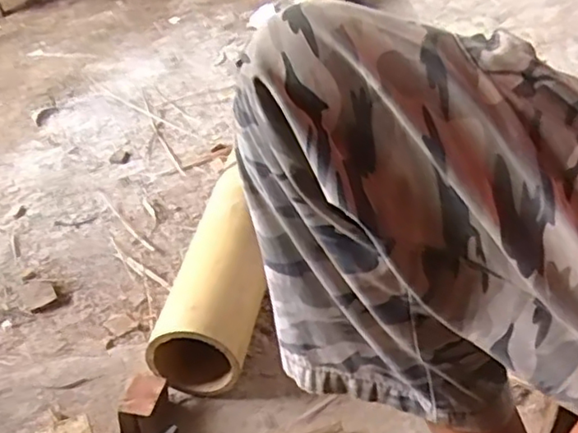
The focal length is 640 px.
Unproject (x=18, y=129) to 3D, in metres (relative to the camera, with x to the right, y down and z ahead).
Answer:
(-0.557, -0.177, 1.338)

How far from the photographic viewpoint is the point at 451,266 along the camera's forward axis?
0.400 metres

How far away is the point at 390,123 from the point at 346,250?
93 mm

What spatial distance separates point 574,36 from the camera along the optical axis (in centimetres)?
141.7

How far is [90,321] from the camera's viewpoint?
35.75 inches

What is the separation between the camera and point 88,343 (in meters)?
0.873

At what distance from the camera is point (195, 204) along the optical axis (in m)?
1.101

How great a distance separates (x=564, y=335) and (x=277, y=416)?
1.392ft

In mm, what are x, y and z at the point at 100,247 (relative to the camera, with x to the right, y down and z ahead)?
(-303, 52, 1034)

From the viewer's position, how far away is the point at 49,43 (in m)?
1.566

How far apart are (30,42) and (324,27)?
1386mm

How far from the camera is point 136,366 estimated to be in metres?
0.794

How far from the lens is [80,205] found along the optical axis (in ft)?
3.727

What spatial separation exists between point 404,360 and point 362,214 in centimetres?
14.5

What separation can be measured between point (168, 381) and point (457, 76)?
516mm

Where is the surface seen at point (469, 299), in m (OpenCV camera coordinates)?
(0.116, 0.054, 0.408)

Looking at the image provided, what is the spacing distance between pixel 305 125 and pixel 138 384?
0.481 meters

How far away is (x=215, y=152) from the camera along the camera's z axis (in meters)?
1.208
